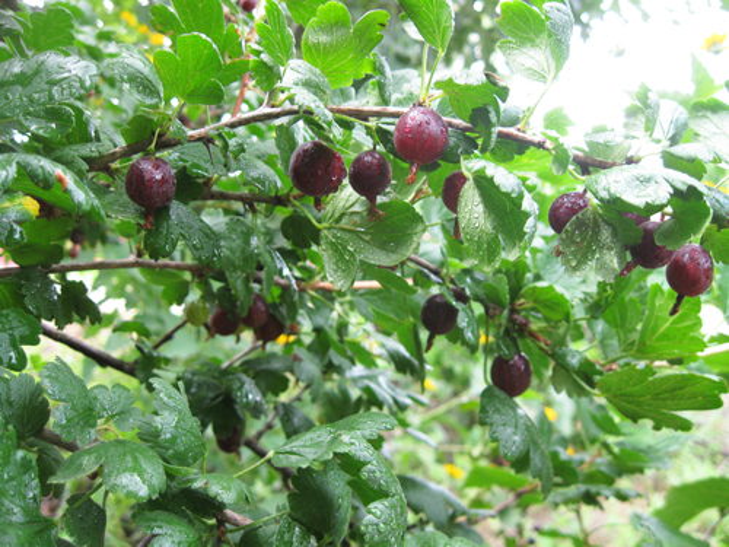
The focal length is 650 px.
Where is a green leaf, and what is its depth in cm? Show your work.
Position in the image: (118, 468)
Edges: (64, 461), (164, 474)
Apparent size = √((164 − 64)² + (474 − 461)²) = 101 px
Actual size ≈ 2.6 cm
Depth = focal length × actual size / apparent size = 650 × 2.6 / 101 = 16.7 cm
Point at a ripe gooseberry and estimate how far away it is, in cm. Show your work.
Position in the image: (420, 137)
Edges: (411, 183), (425, 107)
Apparent size = √((425 − 411)² + (183 − 107)²) = 77 px
Actual size ≈ 2.3 cm
Depth = focal length × actual size / apparent size = 650 × 2.3 / 77 = 19.4 cm
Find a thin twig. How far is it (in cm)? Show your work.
Position in the image: (343, 111)
Edges: (89, 164), (618, 164)
Apparent size = 618 − 89 = 529 px
Actual size ≈ 17.2 cm
Depth = focal length × actual size / apparent size = 650 × 17.2 / 529 = 21.1 cm
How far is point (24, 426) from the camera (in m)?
0.198
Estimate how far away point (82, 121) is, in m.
0.214
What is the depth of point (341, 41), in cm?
20.4
